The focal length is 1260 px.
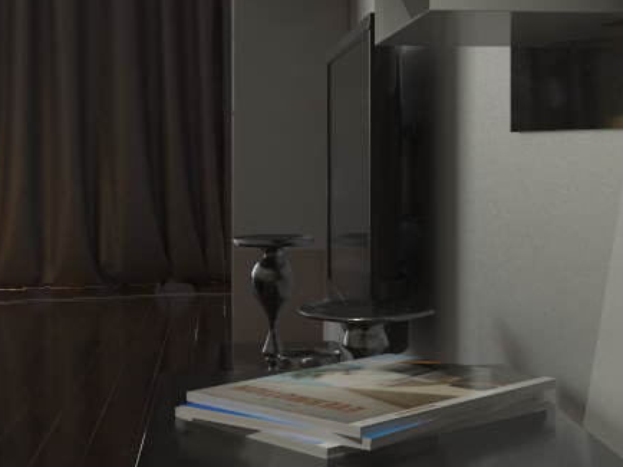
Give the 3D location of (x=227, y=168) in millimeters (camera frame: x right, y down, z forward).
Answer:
(-495, -387, 7540)

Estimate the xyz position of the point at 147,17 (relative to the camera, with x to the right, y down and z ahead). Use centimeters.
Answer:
(-97, -128, 749)

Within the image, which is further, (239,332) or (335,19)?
(239,332)

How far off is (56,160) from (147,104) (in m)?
0.62

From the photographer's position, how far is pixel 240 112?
4.23 meters

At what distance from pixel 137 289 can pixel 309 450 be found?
250 inches

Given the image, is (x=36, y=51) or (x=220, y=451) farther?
(x=36, y=51)

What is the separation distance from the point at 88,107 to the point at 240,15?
3461 millimetres

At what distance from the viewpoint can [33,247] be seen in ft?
24.5

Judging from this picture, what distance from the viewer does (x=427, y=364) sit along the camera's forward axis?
4.94 ft

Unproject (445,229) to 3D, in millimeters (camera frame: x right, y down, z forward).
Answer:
(259, -9, 2424)

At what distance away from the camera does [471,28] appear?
140 cm

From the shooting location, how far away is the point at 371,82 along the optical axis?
2419 millimetres

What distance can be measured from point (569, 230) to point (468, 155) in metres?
0.65

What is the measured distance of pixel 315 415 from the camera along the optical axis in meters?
1.23

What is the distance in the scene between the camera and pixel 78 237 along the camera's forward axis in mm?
7473

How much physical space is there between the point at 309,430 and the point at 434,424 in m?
0.13

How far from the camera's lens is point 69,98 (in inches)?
289

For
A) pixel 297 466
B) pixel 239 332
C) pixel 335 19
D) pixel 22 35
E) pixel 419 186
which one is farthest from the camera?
pixel 22 35

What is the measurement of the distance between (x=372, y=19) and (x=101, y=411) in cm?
212

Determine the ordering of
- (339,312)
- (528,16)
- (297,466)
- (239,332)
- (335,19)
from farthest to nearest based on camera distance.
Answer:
(239,332) > (335,19) > (339,312) > (528,16) > (297,466)

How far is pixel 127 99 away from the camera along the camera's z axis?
7.39 m

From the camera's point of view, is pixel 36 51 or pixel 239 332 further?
pixel 36 51
